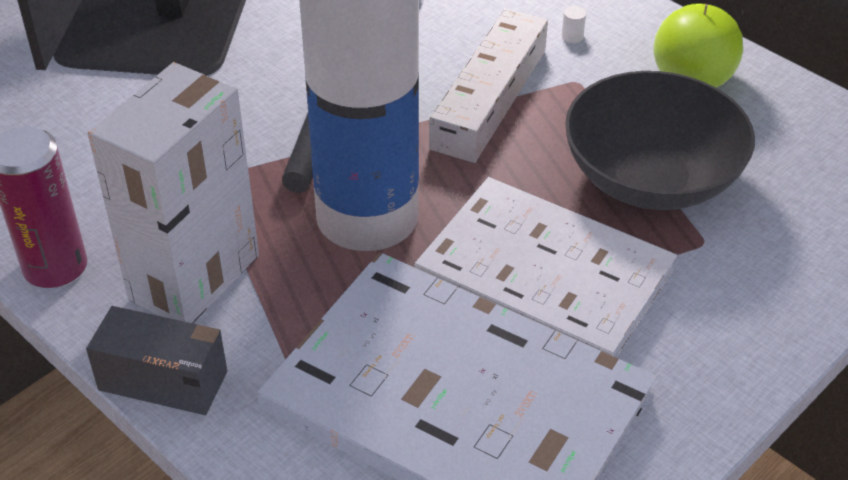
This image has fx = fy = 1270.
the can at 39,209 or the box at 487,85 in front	The can
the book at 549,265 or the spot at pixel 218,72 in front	The book at 549,265
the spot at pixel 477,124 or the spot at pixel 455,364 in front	The spot at pixel 455,364
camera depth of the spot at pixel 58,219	984 mm
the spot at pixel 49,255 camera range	1001 mm
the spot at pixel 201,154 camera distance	922 mm
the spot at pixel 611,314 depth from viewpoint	992 mm
